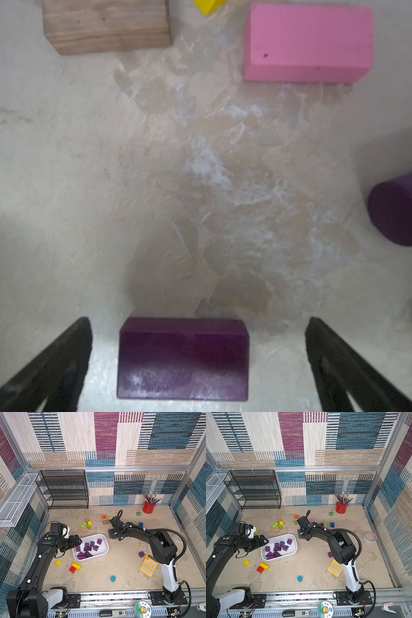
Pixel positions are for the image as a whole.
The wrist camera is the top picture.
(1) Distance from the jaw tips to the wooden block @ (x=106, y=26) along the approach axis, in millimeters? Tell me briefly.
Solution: Estimated 72 mm.
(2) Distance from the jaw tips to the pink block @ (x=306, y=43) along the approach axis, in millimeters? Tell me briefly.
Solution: Estimated 70 mm.
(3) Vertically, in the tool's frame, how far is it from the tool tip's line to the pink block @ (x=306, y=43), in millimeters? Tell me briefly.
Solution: 103 mm up.
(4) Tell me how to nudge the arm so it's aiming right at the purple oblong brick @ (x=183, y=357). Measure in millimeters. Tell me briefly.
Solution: The move is 8 mm to the left and 17 mm down.
